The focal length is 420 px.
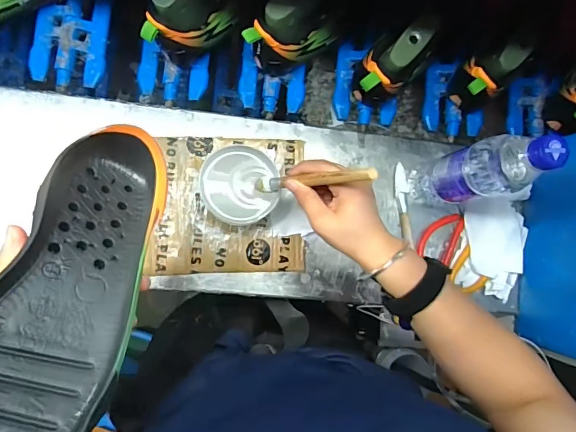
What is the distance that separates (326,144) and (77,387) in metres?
0.433

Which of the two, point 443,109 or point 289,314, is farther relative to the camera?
point 443,109

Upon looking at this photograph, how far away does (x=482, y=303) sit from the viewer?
0.617m

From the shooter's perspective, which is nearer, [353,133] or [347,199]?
[347,199]

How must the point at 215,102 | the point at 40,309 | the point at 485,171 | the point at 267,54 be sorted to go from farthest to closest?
the point at 215,102
the point at 267,54
the point at 485,171
the point at 40,309

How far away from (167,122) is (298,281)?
0.274 metres

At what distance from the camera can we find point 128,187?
32.4 cm

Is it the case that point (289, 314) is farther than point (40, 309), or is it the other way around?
point (289, 314)

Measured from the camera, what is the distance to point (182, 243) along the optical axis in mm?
532

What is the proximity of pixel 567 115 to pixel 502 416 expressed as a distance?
0.499 m

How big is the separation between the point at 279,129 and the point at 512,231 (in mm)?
362

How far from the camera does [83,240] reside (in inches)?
11.21

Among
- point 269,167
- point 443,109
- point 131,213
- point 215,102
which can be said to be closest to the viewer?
point 131,213

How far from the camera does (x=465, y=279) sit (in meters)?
0.609

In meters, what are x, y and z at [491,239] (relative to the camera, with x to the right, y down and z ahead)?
(0.291, 0.034, 0.597)

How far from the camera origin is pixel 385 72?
532mm

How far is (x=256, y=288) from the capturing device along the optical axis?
0.559 meters

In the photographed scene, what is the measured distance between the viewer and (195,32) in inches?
20.89

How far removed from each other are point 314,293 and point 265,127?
23.8 centimetres

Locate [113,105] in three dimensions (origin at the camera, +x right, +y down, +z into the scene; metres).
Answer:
(-0.229, -0.146, 0.544)

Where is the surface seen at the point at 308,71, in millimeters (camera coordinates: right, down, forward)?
(36, -250, 720)

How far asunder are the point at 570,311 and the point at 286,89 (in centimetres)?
51.1

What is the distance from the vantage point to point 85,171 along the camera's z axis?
307 mm
